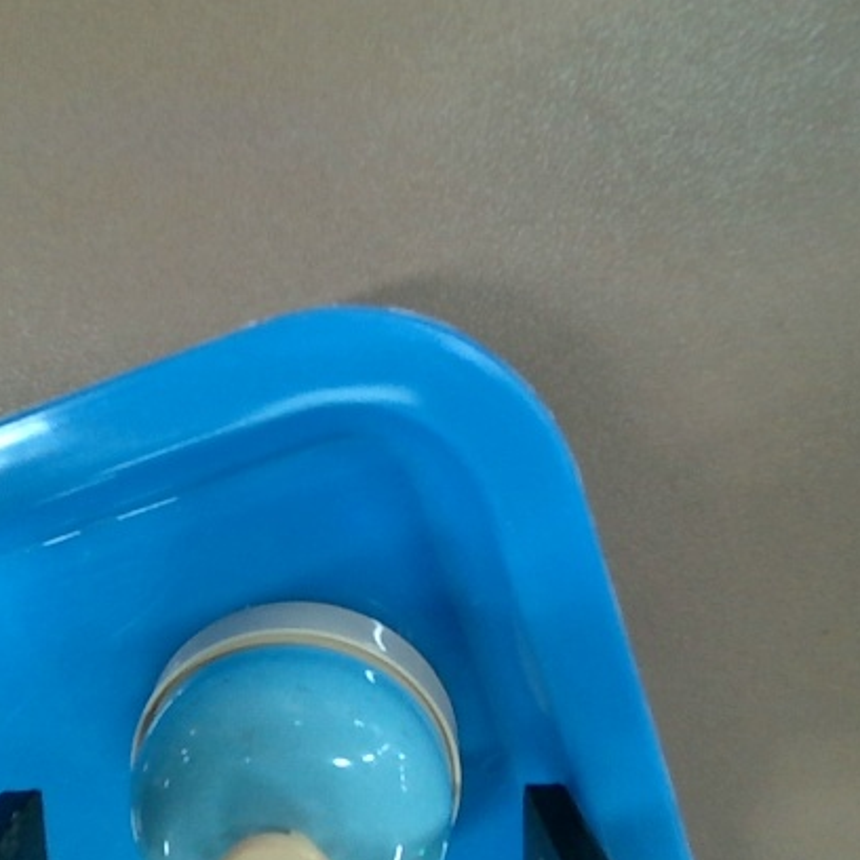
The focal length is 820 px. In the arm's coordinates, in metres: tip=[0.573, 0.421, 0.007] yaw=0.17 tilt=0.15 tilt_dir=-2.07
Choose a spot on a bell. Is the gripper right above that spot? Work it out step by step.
Bell: at (294, 772)
Spot straight below the gripper: (284, 801)
Gap right in the image ≈ 0.006 m
Gap up in the image ≈ 0.023 m
Image right, in the arm's axes = (cos(yaw), sin(yaw)) = (cos(0.17), sin(0.17)) = (0.986, 0.169)
Image up, in the arm's axes = (-sin(yaw), cos(yaw)) = (-0.169, 0.986)
Move = gap right × image right + gap up × image up = 0.006 × (0.986, 0.169) + 0.023 × (-0.169, 0.986) = (0.002, 0.024) m
Goal = tip + move = (0.573, 0.421) + (0.002, 0.024) = (0.575, 0.445) m
Length of the move = √(0.002² + 0.024²) = 0.024 m
Lined up (within 0.02 m)? 0.024 ≥ 0.02, so no
